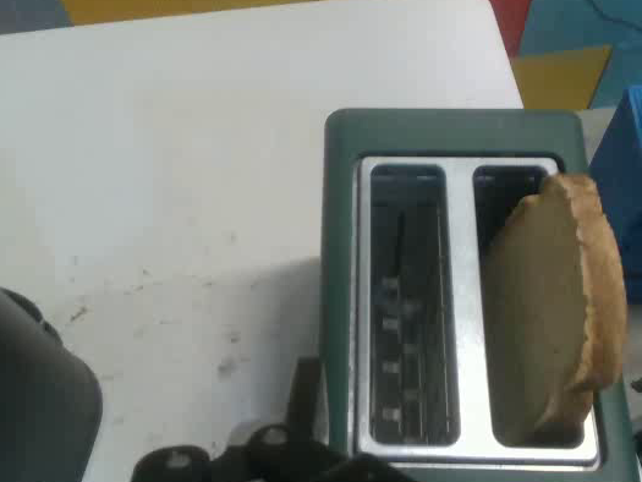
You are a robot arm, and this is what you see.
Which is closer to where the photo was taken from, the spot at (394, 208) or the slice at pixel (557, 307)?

the slice at pixel (557, 307)

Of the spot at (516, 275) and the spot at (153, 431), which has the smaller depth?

the spot at (516, 275)

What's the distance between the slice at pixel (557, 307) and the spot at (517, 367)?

44 millimetres

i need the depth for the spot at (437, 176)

357 millimetres

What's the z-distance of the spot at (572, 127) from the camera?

357 millimetres

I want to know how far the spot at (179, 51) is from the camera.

603 millimetres

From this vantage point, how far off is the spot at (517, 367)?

317 millimetres

